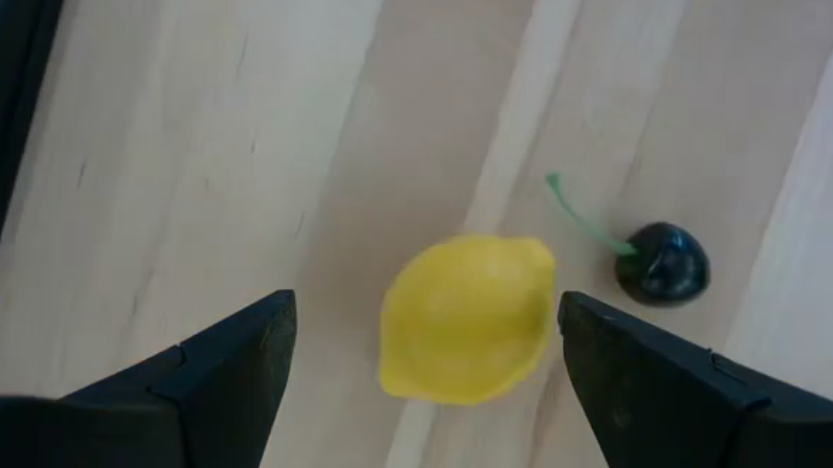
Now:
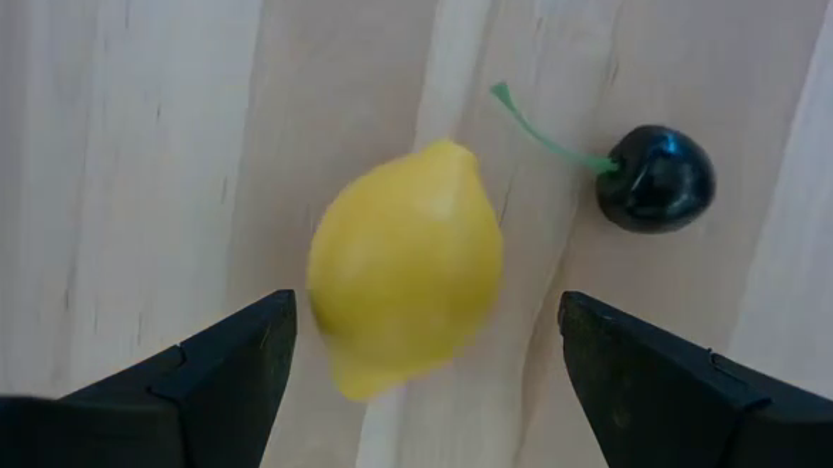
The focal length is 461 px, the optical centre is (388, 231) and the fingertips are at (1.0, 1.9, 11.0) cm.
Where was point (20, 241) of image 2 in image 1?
[100, 251]
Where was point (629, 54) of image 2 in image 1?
[649, 158]
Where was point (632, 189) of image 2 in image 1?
[648, 273]
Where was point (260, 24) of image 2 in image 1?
[354, 91]
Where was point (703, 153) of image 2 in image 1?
[702, 250]
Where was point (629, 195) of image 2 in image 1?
[645, 277]
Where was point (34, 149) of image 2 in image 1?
[130, 171]
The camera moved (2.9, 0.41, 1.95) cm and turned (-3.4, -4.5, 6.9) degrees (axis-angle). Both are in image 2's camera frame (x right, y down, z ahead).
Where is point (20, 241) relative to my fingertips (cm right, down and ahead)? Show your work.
In image 1: (100, 251)
Lens distortion: small
Corrected for the turn = (100, 251) rotated by (3.4, 4.5, -6.9) degrees = (151, 254)
Parallax in x = 151 - 20 = 131 px
Pixels from centre = 151 - 388 = -237 px
Depth = (focal length * move right - pixels from centre * move ahead) / parallax = (461 * 2.9 - (-237) * 1.95) / 131 = (1336.9 - (-462.15)) / 131 = 1799.05 / 131 = 13.7 cm
Right of the camera ~ -11.1 cm
Down from the camera ~ 0.3 cm
From the fingertips = (right, down, depth) - fingertips = (-11.1, 0.3, 13.7) - (1.0, 1.9, 11.0) = (-12.1, -1.6, 2.7) cm
Is that point where the fingertips would close? no
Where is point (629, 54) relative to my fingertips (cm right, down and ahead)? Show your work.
In image 1: (649, 158)
Lens distortion: small
Corrected for the turn = (649, 158) rotated by (3.4, 4.5, -6.9) degrees = (690, 90)
Parallax in x = 690 - 629 = 61 px
Pixels from centre = 690 - 388 = 302 px
Depth = (focal length * move right - pixels from centre * move ahead) / parallax = (461 * 2.9 - 302 * 1.95) / 61 = (1336.9 - 588.9) / 61 = 748 / 61 = 12.3 cm
Right of the camera = (x - centre x) * depth / focal length = (629 - 388) * 12.3 / 461 = 6.4 cm
Down from the camera = (y - centre y) * depth / focal length = (54 - 231) * 12.3 / 461 = -4.7 cm
From the fingertips = (right, down, depth) - fingertips = (6.4, -4.7, 12.3) - (1.0, 1.9, 11.0) = (5.4, -6.6, 1.3) cm
Is that point where the fingertips would close? no
